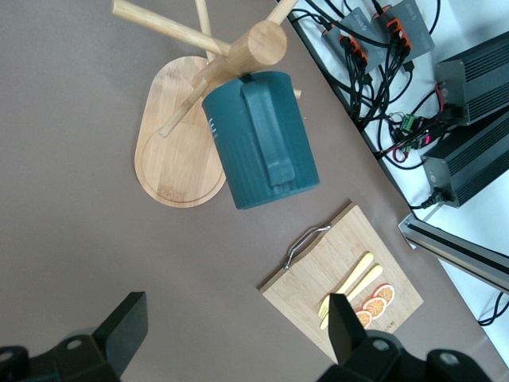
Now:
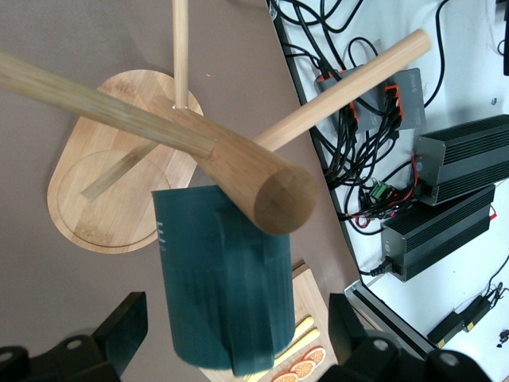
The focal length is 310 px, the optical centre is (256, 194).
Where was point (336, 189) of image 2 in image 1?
[366, 129]
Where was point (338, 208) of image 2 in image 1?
[372, 147]
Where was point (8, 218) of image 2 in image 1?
[112, 188]
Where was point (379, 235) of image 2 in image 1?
[422, 168]
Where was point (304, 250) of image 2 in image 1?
[348, 190]
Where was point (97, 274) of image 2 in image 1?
[179, 228]
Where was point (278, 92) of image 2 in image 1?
[291, 52]
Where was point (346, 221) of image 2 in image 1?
[383, 158]
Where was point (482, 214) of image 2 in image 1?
out of view
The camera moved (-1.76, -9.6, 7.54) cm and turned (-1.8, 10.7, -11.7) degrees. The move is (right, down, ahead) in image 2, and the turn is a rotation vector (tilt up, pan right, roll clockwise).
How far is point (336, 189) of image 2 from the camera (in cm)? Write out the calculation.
In image 1: (366, 129)
Lens distortion: small
With the camera's turn undone = (366, 129) rotated by (1.8, -10.7, 11.7) degrees = (316, 139)
Parallax in y = 139 - 189 = -50 px
Pixels from centre = 139 - 194 = -55 px
Depth = (focal length × move down - pixels from centre × move ahead) / parallax = (310 × (-9.6) - (-55) × 7.54) / (-50) = (-2976 - (-414.7)) / (-50) = -2561.3 / (-50) = 51.2 cm
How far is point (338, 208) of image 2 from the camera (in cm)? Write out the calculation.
In image 1: (372, 147)
Lens distortion: small
With the camera's turn undone = (372, 147) rotated by (1.8, -10.7, 11.7) degrees = (318, 157)
Parallax in y = 157 - 208 = -51 px
Pixels from centre = 157 - 194 = -37 px
Depth = (focal length × move down - pixels from centre × move ahead) / parallax = (310 × (-9.6) - (-37) × 7.54) / (-51) = (-2976 - (-278.98)) / (-51) = -2697.02 / (-51) = 52.9 cm
